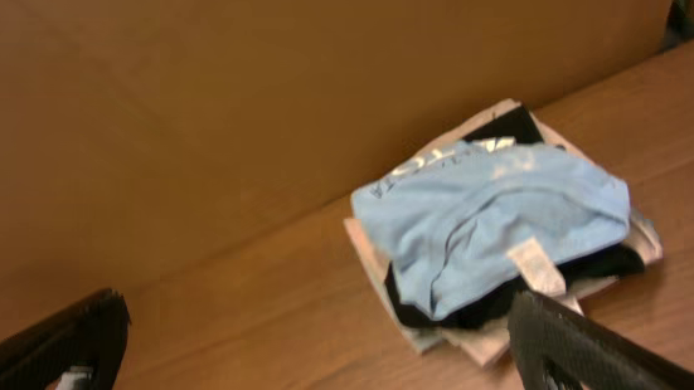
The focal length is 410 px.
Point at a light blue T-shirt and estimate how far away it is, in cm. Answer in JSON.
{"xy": [470, 199], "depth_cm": 39.1}
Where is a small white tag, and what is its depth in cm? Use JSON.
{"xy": [540, 274], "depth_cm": 36.8}
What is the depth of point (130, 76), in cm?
44.5
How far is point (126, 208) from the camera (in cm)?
60.4
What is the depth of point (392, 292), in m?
0.454
